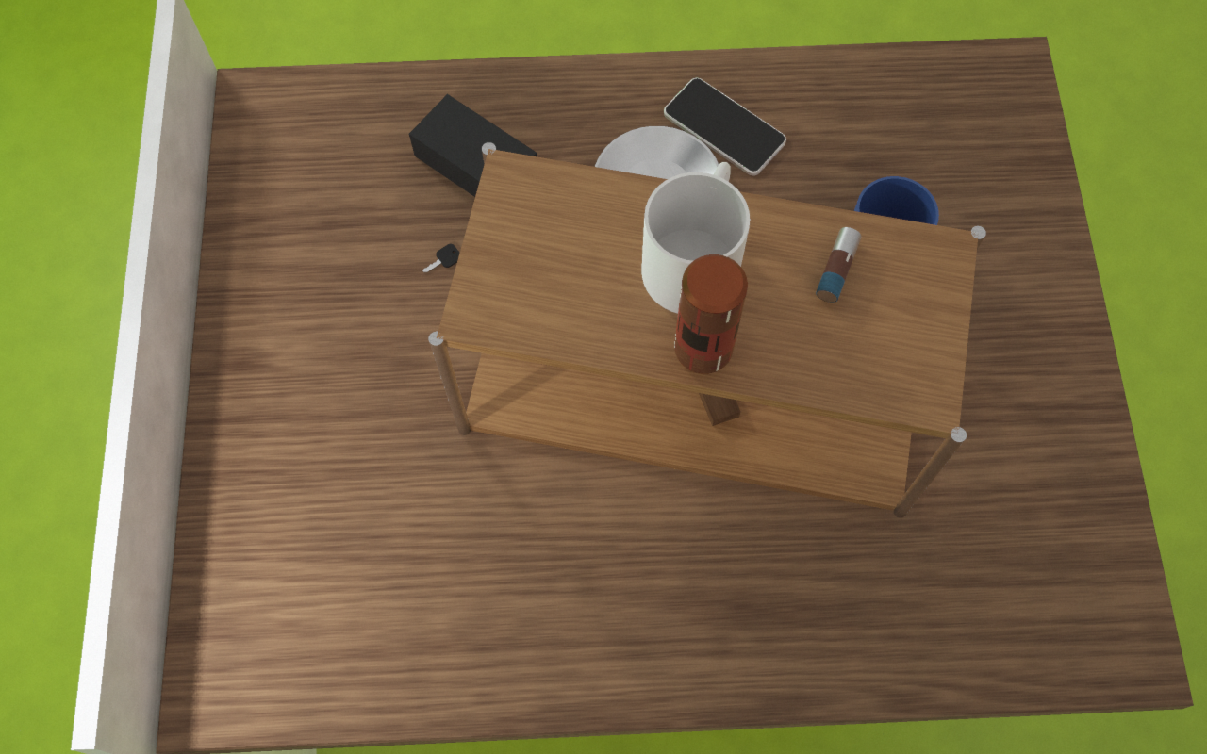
Prompt: Using depth, how far is point 742,347 from the battery at 838,265?
Response: 0.12 m.

Prompt: Straight-line distance, the key at 445,257 to the mug at 690,229?
Response: 0.37 m.

Prompt: depth from camera for the key at 445,257
Response: 1.43 m.

Prompt: What's the camera's distance to the battery at 838,265?
Response: 1.13 m.

Prompt: How far does the phone at 724,126 lie from the point of view of this shot?
Response: 1.49 m.

Prompt: Estimate the camera's range to the mug at 690,229.
Response: 1.17 m.

Prompt: How far would I have to move to get from the phone at 724,126 to point 1046,308 in a straight line?
Response: 0.43 m.

Prompt: From where this photo was taken, how far away is point 81,183?
Response: 2.33 m.

